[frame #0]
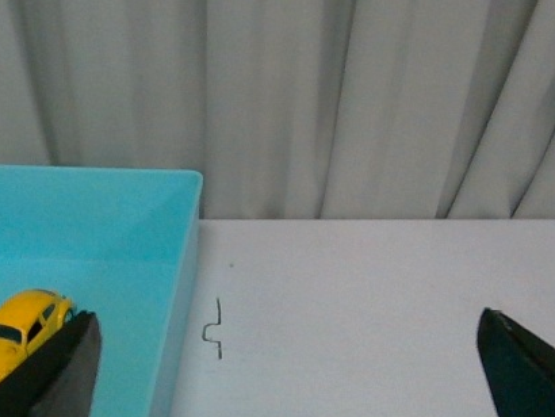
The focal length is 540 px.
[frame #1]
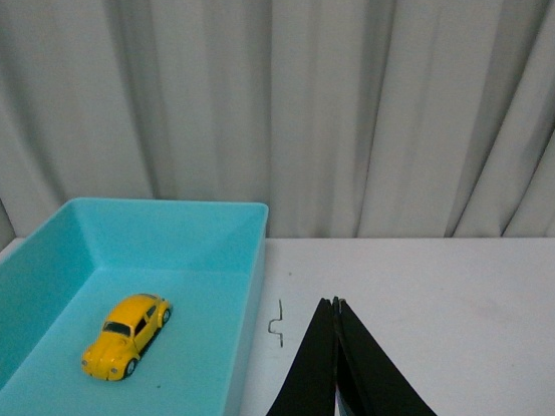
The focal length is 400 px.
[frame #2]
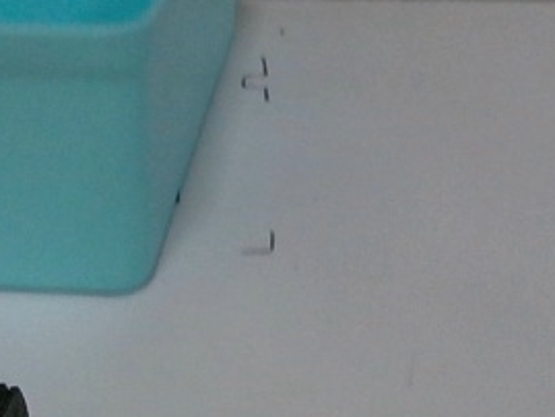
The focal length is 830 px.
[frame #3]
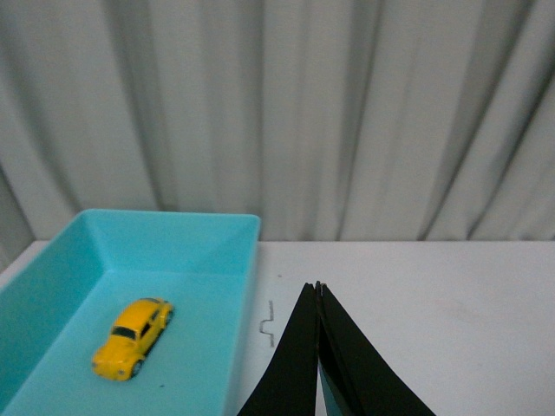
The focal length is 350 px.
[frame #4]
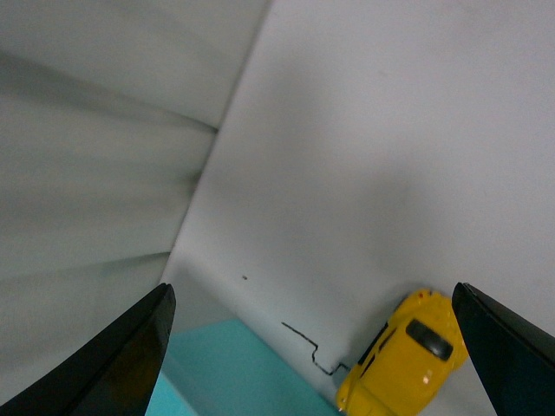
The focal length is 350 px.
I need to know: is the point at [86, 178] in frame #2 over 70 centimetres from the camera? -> nope
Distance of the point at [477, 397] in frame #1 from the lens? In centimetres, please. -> 36.9
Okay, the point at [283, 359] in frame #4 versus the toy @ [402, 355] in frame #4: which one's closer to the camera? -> toy @ [402, 355] in frame #4
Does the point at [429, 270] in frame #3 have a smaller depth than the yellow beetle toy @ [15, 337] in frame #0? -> nope
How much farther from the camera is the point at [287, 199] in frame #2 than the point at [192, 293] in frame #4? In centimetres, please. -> 8.0
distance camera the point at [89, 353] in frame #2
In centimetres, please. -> 30.6
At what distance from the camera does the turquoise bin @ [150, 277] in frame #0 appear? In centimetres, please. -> 50.3
